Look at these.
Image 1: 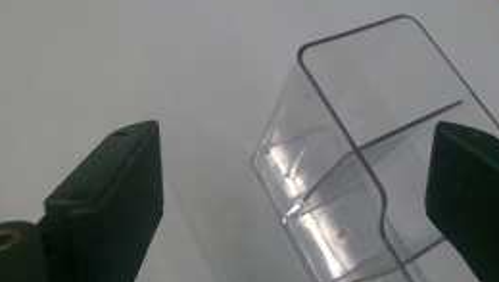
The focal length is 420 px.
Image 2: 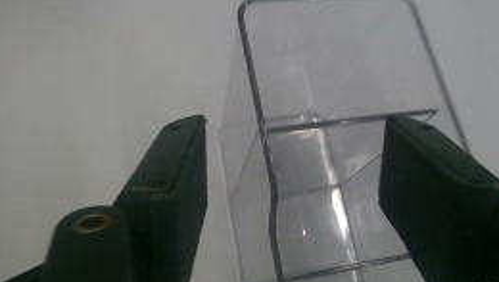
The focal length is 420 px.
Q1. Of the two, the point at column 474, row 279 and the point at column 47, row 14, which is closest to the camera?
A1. point at column 474, row 279

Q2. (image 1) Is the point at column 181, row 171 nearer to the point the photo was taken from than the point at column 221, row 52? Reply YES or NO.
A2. YES

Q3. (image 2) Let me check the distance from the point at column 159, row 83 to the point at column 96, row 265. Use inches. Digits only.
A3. 6.8

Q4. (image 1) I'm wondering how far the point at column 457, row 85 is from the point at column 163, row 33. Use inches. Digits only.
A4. 7.1

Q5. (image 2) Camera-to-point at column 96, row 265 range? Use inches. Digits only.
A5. 2.2

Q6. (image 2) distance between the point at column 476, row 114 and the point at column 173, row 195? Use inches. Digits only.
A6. 9.2

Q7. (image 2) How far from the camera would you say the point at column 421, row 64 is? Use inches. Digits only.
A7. 10.0

